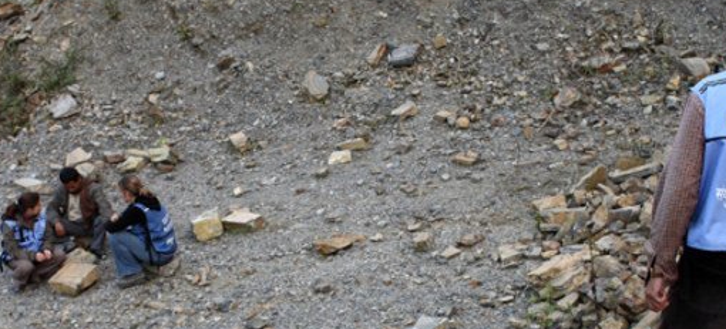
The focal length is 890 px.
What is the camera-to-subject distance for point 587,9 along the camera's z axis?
9807 millimetres

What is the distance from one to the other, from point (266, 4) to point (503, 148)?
12.6 ft

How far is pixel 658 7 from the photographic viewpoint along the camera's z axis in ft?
31.9

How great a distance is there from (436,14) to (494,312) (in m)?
5.52

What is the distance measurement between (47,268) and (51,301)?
330 millimetres

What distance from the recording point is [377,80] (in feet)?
31.3

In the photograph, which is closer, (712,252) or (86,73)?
(712,252)

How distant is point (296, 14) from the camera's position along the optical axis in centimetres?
1044

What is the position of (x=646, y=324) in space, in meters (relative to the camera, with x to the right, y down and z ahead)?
(1.50, 0.85, 4.67)

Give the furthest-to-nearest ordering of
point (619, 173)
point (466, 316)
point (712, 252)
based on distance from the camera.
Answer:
1. point (619, 173)
2. point (466, 316)
3. point (712, 252)

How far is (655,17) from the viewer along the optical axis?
378 inches

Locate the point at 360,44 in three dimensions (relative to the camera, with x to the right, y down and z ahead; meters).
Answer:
(-0.03, -1.31, 10.04)

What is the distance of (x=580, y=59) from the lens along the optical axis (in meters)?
9.28

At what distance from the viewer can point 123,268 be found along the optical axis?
653 cm

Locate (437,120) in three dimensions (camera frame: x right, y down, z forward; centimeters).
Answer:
(72, -42, 873)

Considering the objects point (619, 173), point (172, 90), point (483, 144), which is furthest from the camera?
point (172, 90)

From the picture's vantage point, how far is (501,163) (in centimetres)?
775

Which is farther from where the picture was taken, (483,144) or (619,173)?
(483,144)

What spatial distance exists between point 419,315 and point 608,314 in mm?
1143

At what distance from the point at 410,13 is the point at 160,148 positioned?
10.8ft

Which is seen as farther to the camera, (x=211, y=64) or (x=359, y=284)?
(x=211, y=64)

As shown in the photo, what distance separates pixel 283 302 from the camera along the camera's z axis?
5.94 m

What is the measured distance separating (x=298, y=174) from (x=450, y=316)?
3209 millimetres
